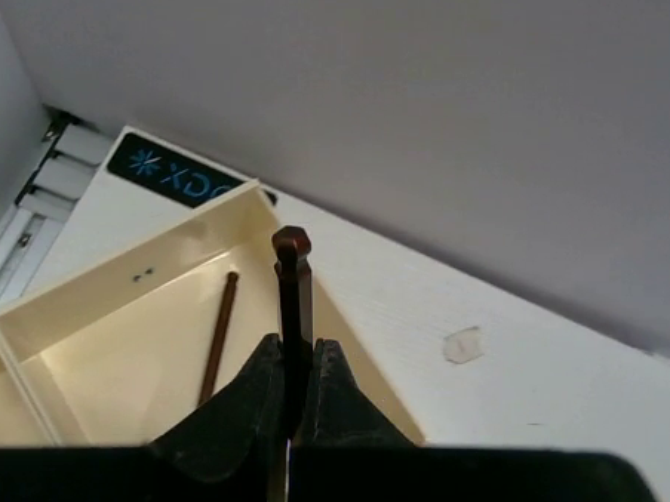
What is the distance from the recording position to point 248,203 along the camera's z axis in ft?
1.08

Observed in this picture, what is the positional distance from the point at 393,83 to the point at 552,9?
0.267ft

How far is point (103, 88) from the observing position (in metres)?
0.37

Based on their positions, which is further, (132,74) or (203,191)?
(203,191)

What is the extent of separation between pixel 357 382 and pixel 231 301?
9.4 cm

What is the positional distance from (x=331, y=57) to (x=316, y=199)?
13.8 cm

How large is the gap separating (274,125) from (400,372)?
0.568ft

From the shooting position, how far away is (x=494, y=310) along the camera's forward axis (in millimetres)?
405

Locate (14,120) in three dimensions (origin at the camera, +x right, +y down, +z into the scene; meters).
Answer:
(-0.209, -0.085, 0.379)

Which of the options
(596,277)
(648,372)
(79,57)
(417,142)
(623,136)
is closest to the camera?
(623,136)

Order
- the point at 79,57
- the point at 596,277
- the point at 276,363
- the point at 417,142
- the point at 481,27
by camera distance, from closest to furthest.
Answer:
the point at 276,363, the point at 481,27, the point at 417,142, the point at 79,57, the point at 596,277

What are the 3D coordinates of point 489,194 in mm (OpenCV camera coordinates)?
(88, -32, 335)

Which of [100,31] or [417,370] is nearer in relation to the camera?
[100,31]

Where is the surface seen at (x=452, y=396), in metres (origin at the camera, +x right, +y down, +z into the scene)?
(0.077, 0.095, 0.375)

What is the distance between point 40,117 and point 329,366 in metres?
0.37

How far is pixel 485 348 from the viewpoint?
39.2cm

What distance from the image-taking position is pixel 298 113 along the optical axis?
32.8cm

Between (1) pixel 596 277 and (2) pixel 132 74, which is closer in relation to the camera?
(2) pixel 132 74

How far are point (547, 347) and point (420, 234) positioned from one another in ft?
0.39

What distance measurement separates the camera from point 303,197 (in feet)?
1.34

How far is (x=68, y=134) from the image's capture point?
1.345ft

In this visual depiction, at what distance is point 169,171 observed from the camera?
1.277ft

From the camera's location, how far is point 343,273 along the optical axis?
39.0 centimetres
